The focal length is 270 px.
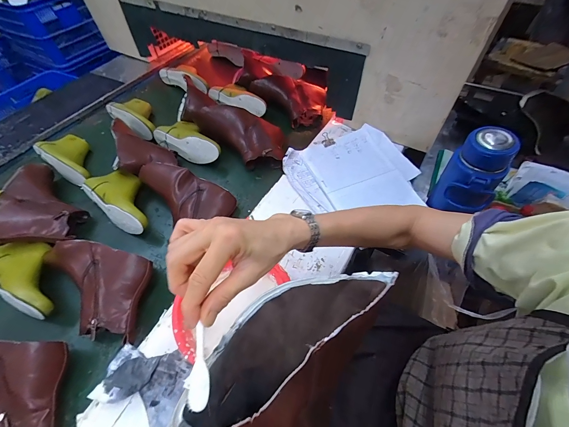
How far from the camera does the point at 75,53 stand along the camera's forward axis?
159.2 cm

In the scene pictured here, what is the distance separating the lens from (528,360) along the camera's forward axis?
7.66 inches

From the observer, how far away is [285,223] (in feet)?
1.012

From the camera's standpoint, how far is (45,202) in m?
0.625

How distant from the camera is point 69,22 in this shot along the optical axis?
151.8 cm

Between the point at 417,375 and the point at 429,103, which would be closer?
the point at 417,375

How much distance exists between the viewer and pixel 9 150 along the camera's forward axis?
31.56 inches

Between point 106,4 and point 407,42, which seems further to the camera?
point 106,4

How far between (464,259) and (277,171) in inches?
20.05

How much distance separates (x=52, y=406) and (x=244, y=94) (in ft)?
2.746

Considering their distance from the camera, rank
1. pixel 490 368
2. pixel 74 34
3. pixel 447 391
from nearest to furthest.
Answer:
pixel 490 368
pixel 447 391
pixel 74 34

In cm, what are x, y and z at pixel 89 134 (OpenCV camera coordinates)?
(-63.5, -25.7, 87.0)

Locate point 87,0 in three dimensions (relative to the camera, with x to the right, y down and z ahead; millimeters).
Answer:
(-747, -807, 1014)

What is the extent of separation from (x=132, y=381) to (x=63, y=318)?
24.9 cm

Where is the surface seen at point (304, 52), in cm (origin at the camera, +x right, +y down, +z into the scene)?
(5.2, -41.9, 69.8)

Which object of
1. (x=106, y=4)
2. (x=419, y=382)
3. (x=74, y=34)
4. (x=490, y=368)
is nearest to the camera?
(x=490, y=368)

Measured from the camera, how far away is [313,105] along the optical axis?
830 millimetres

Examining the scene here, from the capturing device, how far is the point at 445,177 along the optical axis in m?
0.566

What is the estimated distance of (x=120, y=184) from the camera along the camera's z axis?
659 mm

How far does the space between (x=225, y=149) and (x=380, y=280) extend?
62.2 cm

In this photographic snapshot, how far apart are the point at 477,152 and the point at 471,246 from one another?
0.937 feet

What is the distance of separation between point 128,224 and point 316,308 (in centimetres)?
49.3

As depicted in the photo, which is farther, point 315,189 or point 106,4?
point 106,4
